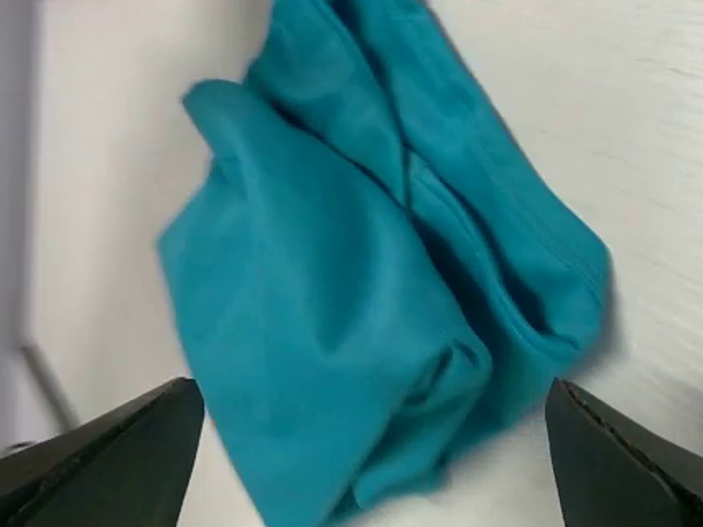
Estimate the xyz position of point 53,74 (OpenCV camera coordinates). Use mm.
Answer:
(-297, -187, 686)

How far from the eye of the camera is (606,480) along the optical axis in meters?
0.10

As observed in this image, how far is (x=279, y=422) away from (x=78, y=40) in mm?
488

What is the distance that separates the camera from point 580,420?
0.12 meters

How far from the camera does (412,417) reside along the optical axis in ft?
0.73

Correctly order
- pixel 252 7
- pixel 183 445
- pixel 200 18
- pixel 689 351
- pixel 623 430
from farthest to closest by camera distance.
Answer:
1. pixel 200 18
2. pixel 252 7
3. pixel 689 351
4. pixel 183 445
5. pixel 623 430

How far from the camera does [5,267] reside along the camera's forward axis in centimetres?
81.3

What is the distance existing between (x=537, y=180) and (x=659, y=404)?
0.09 m

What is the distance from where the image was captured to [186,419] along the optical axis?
0.461 ft

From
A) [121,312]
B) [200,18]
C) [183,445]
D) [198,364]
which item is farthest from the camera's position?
[121,312]

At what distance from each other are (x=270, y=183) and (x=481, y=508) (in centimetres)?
15.1

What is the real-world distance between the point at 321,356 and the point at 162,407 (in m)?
0.10

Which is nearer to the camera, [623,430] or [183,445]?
[623,430]

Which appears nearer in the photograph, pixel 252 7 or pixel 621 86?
pixel 621 86

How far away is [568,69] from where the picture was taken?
21.5 centimetres

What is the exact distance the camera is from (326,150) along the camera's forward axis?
0.27 meters

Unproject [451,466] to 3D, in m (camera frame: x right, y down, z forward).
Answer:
(0.041, 0.084, 0.257)

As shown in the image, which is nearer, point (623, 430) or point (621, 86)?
point (623, 430)

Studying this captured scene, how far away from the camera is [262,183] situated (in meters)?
0.25

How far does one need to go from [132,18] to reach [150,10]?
0.118ft

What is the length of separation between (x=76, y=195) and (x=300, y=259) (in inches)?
19.06

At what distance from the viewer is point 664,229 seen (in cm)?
18.8

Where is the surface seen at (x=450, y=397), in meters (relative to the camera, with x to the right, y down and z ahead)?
(0.032, 0.044, 0.206)
